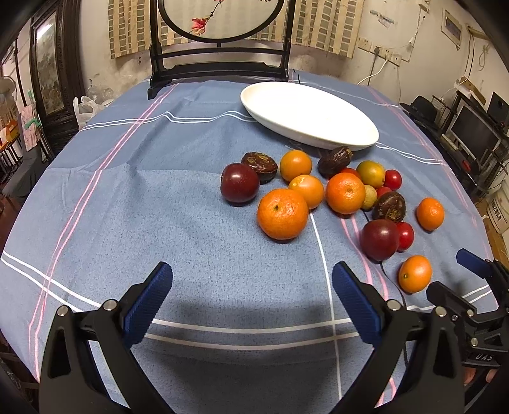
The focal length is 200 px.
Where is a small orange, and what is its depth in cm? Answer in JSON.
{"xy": [282, 216], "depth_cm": 15.2}
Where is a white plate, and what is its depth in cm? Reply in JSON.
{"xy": [308, 115], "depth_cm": 33.1}
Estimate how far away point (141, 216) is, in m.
0.176
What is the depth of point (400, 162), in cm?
27.9
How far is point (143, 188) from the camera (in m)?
0.197
